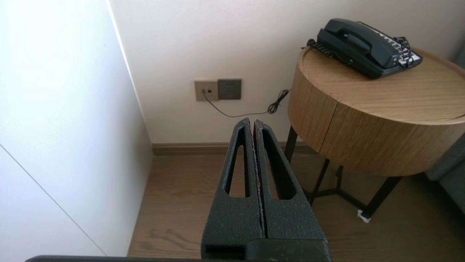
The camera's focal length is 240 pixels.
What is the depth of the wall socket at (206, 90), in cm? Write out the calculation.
True size: about 8.4 cm
Endpoints: (195, 90), (218, 90)
Apparent size = 218 - 195 = 23 px
Distance = focal length * true size / apparent size = 240 * 8.4 / 23 = 87.7 cm
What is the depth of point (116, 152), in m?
0.694
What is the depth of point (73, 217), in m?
0.509
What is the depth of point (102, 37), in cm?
59.4
